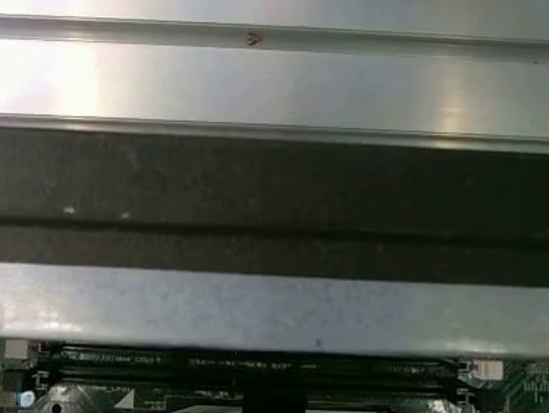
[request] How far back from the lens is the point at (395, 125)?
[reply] 0.237 m.
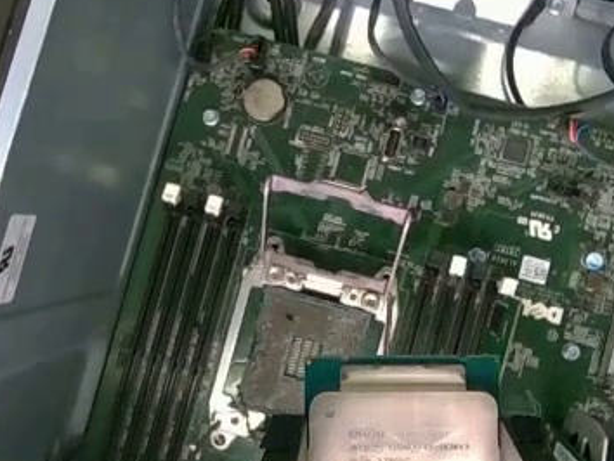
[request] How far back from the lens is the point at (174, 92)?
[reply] 0.330 m.
